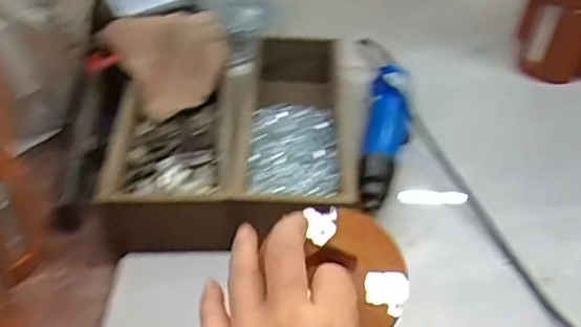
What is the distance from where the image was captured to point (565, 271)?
507mm

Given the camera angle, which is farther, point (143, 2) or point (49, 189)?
point (143, 2)

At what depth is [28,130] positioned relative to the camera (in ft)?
1.904

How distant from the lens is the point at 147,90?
0.593 m

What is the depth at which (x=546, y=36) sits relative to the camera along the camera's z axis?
74.8cm

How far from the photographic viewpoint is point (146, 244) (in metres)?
0.512

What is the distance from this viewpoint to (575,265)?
0.509 metres

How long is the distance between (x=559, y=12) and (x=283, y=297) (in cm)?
61.6

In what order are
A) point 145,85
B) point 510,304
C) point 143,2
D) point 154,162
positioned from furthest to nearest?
point 143,2 → point 145,85 → point 154,162 → point 510,304

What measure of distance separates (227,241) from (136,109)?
17.2cm

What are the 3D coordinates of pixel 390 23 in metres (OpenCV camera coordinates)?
(0.191, -0.267, 1.116)

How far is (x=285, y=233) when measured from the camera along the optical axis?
0.283 m

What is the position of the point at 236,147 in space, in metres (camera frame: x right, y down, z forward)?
(-0.049, -0.015, 0.534)

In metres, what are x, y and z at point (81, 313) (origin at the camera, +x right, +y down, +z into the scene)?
(-0.163, 0.117, 0.456)

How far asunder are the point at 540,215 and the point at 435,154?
11.9 cm

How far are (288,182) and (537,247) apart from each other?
0.232 meters

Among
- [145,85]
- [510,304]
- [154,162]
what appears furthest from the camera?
[145,85]

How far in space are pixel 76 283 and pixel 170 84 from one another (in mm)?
222

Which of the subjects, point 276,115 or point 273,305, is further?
point 276,115

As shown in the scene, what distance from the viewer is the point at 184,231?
497 mm

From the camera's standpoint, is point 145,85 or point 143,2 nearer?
point 145,85

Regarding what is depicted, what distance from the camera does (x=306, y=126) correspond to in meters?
0.608

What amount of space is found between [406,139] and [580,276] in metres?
0.211
